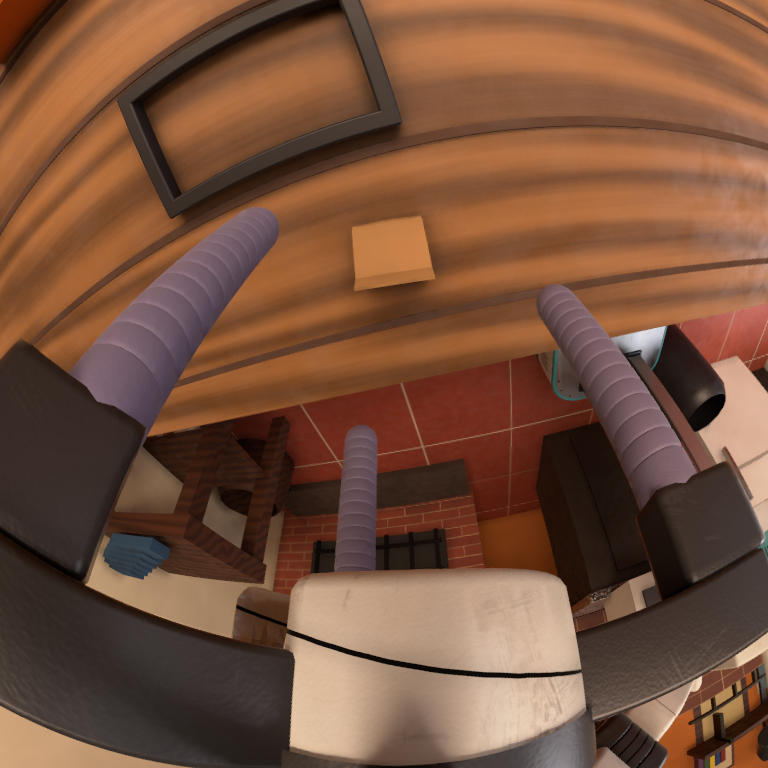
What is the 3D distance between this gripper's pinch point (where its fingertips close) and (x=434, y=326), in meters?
0.156

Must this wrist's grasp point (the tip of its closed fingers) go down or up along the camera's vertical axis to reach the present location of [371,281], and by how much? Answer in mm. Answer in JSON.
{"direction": "up", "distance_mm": 40}

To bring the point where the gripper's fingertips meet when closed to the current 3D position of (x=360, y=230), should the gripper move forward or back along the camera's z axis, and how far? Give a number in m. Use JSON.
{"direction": "forward", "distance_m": 0.081}

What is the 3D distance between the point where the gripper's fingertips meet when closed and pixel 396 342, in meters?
0.161

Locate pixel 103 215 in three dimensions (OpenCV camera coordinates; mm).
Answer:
(-244, -146, 198)

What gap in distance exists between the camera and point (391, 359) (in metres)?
0.312

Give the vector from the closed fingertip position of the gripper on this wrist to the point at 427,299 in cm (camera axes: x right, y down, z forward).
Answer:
(3.1, -4.5, 13.1)

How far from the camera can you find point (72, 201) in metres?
0.181

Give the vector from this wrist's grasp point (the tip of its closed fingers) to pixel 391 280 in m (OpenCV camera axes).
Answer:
(0.000, -0.039, 0.061)

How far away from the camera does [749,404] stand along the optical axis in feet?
3.561

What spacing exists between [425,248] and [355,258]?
0.047 meters

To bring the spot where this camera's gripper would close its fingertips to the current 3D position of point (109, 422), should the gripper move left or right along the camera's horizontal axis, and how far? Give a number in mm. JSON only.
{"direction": "left", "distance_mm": 40}

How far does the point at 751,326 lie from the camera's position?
1160mm

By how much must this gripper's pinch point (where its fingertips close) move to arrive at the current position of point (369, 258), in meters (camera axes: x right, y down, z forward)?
(-0.014, -0.059, 0.075)

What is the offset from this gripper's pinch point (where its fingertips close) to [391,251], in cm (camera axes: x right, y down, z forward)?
(0.1, -6.4, 7.4)

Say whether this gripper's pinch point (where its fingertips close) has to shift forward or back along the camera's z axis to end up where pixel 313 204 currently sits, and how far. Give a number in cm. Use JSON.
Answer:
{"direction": "forward", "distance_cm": 7.7}

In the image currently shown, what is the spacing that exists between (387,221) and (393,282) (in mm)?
57

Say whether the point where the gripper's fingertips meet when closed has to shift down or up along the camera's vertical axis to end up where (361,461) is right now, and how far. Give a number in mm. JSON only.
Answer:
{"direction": "down", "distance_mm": 60}

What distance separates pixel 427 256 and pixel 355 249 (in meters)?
0.049

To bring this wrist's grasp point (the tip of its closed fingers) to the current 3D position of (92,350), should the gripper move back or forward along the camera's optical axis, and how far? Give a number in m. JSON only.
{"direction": "back", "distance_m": 0.101}
